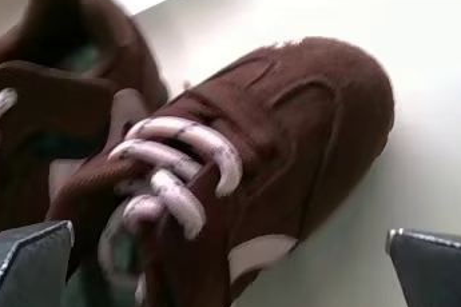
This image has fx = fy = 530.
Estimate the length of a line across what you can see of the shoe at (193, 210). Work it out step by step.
Real size ≈ 6.1 cm
Opposite edges: (120, 142), (259, 271)
Apparent size = √((259 − 120)² + (271 − 142)²) = 190 px
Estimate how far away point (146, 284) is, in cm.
13.8
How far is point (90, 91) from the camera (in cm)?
18.7
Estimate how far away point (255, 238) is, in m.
0.165
